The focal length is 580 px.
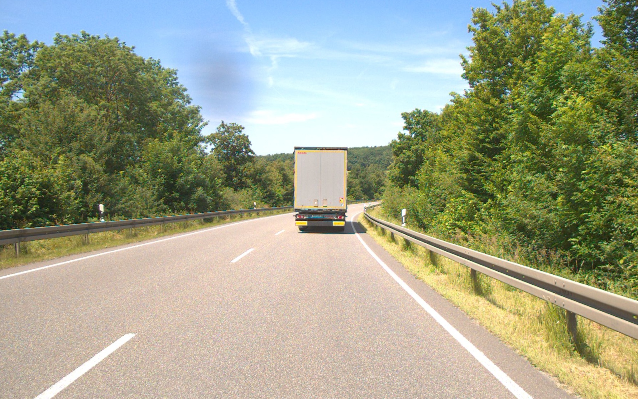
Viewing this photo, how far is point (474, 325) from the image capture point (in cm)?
729

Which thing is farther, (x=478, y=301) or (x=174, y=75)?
(x=174, y=75)

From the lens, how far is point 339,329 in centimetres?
694

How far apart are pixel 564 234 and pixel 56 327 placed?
1021 cm

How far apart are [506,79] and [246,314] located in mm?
17516

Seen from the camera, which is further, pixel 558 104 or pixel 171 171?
pixel 171 171

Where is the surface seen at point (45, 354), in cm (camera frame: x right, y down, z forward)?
(-271, 146, 576)

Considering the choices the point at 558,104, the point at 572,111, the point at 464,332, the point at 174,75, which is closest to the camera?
the point at 464,332

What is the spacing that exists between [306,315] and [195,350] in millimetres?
2250

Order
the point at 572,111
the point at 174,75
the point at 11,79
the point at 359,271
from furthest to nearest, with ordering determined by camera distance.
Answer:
the point at 174,75
the point at 11,79
the point at 359,271
the point at 572,111

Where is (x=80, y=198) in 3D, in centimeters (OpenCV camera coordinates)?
(-1136, -3, 2771)

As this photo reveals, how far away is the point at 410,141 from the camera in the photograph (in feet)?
192

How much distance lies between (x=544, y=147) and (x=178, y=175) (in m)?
28.6

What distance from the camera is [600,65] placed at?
14.8 m

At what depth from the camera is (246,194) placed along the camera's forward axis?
71661mm

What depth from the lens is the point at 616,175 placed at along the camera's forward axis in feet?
33.2

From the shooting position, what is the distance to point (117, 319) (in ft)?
24.8

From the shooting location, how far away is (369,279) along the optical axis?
38.0ft

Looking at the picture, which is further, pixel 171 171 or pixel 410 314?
pixel 171 171

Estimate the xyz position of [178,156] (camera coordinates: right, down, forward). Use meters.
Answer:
(-9.66, -2.86, 40.01)

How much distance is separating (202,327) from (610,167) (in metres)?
8.86

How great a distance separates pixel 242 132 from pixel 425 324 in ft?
227

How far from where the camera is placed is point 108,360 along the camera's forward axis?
18.3 feet
